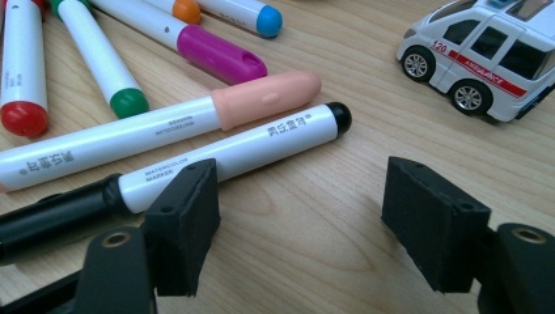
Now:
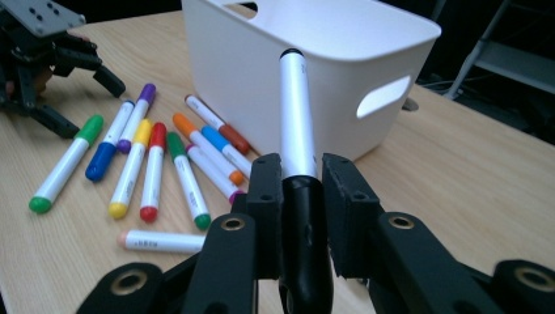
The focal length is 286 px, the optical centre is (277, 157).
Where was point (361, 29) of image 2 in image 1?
out of view
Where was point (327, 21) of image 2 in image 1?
out of view
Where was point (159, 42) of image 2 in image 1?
out of view
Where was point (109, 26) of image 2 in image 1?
out of view
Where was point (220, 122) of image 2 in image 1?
out of view
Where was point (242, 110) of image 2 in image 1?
out of view
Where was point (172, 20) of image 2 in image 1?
out of view
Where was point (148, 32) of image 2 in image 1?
out of view
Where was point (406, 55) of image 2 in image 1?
out of view
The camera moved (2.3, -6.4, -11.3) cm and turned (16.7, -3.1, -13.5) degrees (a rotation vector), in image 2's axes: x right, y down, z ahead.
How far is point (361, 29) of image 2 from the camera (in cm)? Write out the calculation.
Same point in image 1: out of view, so can't triangulate
Depth by eye ~ 35.4 cm
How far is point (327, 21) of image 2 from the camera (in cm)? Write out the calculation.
Same point in image 1: out of view, so can't triangulate
Depth by eye ~ 38.5 cm
